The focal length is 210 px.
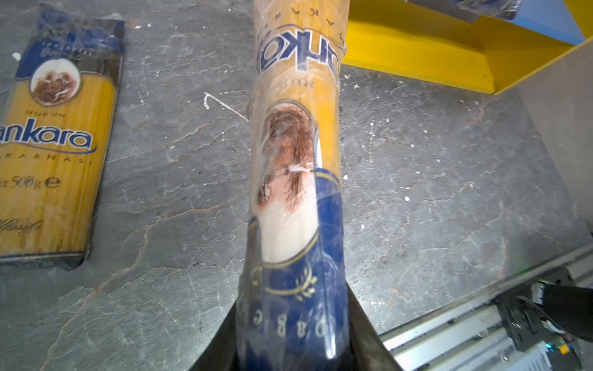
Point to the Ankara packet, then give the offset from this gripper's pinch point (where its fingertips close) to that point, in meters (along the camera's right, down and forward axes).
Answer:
[295,180], offset (0.001, -0.050, -0.025)

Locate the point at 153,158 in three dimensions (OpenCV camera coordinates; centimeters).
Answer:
(-17.1, -1.9, 24.7)

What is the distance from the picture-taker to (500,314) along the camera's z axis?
1.067 ft

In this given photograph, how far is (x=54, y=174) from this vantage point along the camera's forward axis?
192 millimetres

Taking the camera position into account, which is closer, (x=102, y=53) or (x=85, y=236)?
(x=85, y=236)

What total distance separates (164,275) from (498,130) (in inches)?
26.37

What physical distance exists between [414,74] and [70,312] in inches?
23.44

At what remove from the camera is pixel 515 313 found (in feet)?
1.044

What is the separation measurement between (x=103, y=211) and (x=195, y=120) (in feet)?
0.450

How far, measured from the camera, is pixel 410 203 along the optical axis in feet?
1.102

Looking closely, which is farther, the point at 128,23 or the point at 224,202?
the point at 128,23

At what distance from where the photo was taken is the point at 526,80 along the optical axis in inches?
22.33

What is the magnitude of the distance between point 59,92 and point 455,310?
1.817 feet

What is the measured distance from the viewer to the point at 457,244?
0.340 metres

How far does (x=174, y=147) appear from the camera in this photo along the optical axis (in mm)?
257

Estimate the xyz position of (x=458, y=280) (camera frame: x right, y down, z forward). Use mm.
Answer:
(252, 151, 322)

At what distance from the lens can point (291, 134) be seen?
7.7cm

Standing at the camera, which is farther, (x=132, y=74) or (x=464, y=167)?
(x=464, y=167)
